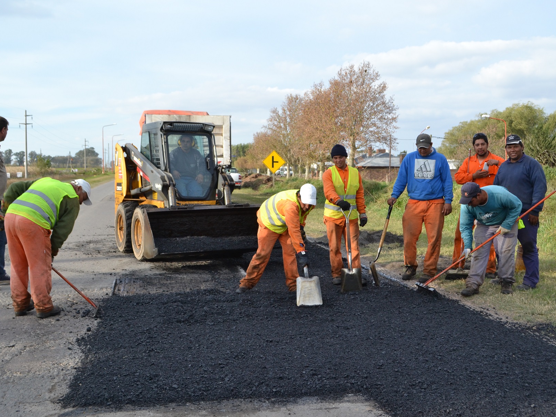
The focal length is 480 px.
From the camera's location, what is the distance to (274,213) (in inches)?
219

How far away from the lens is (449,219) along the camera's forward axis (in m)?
11.9

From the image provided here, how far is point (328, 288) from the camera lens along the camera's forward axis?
6.01 m

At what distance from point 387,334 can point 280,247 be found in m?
4.26

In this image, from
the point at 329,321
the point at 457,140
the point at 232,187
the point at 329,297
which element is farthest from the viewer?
the point at 457,140

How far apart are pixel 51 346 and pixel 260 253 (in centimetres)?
239

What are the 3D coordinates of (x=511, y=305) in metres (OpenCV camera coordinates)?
(2.51, 1.05, 5.16)

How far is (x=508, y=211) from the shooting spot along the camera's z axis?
557cm

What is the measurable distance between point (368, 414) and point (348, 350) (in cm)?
97

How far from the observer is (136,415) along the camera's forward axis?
9.80ft

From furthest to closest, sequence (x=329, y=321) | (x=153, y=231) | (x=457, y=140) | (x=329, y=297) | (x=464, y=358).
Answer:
(x=457, y=140)
(x=153, y=231)
(x=329, y=297)
(x=329, y=321)
(x=464, y=358)

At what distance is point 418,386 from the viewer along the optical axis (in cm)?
333

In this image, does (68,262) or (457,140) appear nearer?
(68,262)

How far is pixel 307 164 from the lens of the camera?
3175 centimetres

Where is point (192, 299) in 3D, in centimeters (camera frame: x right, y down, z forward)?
(-97, 103, 552)

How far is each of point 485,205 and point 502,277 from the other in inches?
35.9

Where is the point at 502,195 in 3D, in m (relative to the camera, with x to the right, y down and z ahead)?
(2.56, -0.15, 5.47)

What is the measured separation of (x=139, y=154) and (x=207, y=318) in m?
5.01

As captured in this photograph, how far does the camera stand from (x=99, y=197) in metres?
23.6

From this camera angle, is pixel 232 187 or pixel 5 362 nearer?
pixel 5 362

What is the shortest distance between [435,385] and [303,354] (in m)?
1.03

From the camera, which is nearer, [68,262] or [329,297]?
[329,297]

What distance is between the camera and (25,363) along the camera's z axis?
3.77 m
